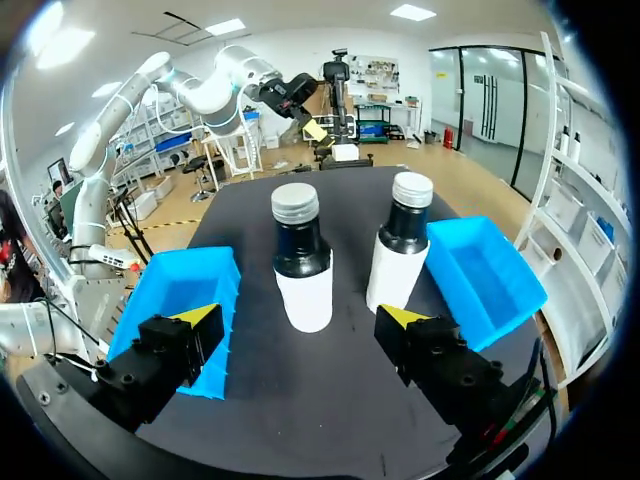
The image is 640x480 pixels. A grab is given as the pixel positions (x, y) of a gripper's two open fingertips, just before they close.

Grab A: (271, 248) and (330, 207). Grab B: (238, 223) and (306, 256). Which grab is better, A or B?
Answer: A

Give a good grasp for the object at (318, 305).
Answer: [[263, 232], [332, 222]]

